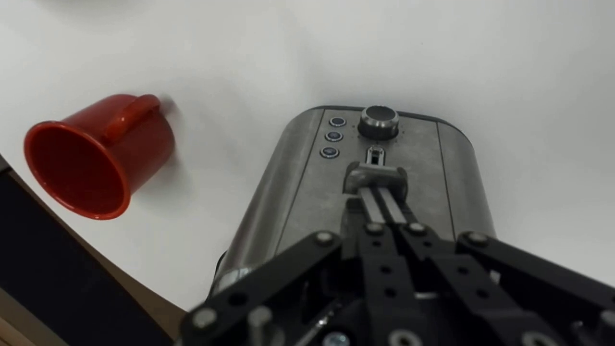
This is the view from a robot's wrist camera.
Q1. If the image were mirrored left to right before planning, on which side, right or left, would the red mug appear?
A1. Right.

Q2. Answer true or false: the red mug would be the longer one if set beside the dial.
A2. True.

Q3. Towing the lever and the red mug away from the lens together, is the red mug the trailing one?
A3. No.

Q4. Would a computed width ratio of the red mug over the dial above one be a mistake?
A4. No.

Q5. If a vertical line swept across the image from right to left, which would it hit last: the red mug or the lever?
A5. The red mug.

Q6. To touch the lever, would the camera have to travel farther than the red mug is from it?
A6. No.

